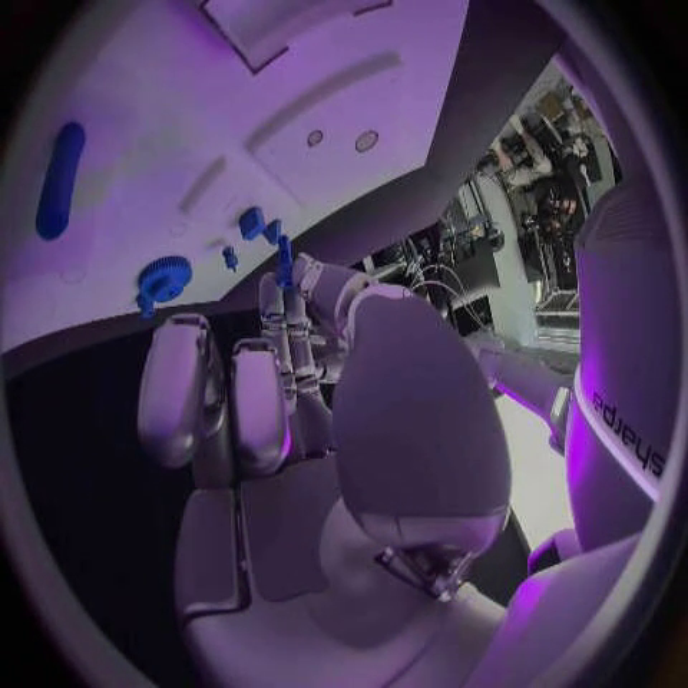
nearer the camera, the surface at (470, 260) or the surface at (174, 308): The surface at (174, 308).
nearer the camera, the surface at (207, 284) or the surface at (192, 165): The surface at (192, 165).
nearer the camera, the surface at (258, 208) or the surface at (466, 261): The surface at (258, 208).
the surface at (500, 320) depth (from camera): 233 centimetres.
